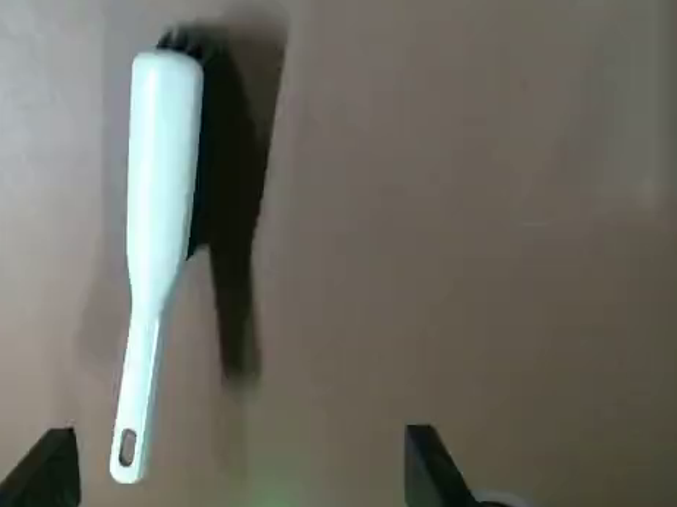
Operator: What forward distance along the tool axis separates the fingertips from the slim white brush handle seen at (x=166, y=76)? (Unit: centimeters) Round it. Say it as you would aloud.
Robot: fifteen centimetres
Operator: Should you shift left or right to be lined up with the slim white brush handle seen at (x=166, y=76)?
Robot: left
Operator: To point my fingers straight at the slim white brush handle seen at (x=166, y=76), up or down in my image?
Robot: up
